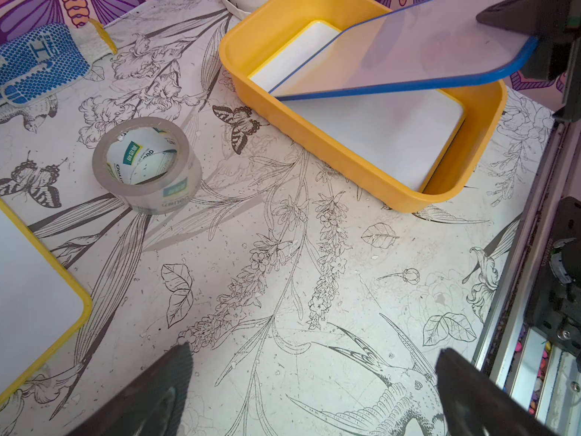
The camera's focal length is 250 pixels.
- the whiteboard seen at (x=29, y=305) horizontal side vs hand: Left
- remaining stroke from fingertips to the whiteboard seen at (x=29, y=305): 0.14 m
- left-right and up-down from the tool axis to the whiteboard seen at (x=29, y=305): 0.30 m to the left, 0.11 m down
